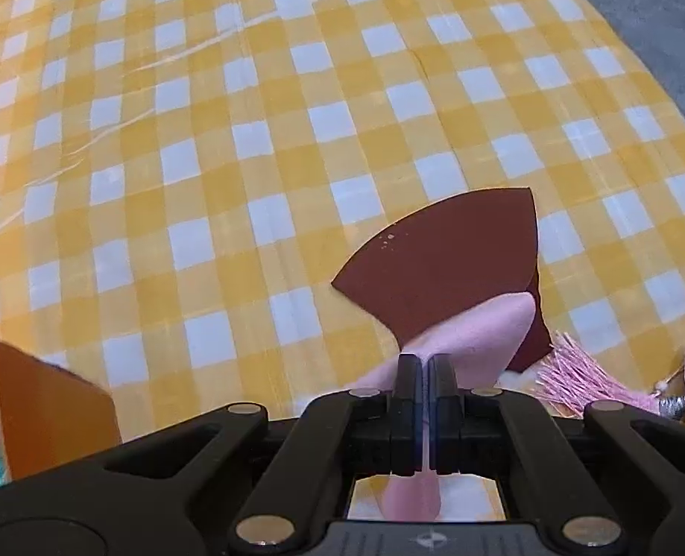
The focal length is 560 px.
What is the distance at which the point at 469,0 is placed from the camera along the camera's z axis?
0.403 m

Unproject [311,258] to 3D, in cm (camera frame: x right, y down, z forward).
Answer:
(-1.8, -1.1, 32.8)

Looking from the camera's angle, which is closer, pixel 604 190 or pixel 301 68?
pixel 604 190

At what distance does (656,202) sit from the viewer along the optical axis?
32.5 cm

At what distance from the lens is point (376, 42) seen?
1.273 ft

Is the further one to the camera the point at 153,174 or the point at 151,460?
the point at 153,174

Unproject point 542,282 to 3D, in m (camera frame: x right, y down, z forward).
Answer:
(0.117, 0.004, 0.312)

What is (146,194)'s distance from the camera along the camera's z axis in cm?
35.3

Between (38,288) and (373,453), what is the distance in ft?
1.035

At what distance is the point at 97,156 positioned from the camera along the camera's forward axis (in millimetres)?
367

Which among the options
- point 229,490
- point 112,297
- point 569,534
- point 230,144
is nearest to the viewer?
point 569,534

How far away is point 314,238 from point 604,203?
187 millimetres

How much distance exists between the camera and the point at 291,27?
39.9cm

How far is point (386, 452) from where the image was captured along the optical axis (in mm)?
99

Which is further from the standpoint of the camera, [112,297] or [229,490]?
[112,297]

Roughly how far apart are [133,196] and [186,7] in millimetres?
183

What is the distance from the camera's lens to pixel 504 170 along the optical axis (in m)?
0.341

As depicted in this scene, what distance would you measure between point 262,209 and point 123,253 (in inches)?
3.77

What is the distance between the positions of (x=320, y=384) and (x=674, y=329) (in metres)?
0.213

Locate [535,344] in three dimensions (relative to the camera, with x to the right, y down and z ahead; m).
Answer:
(0.107, 0.038, 0.296)

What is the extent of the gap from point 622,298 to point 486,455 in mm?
253

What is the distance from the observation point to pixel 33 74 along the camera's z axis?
16.01 inches

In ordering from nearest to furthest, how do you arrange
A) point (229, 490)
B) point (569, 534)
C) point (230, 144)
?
point (569, 534) → point (229, 490) → point (230, 144)
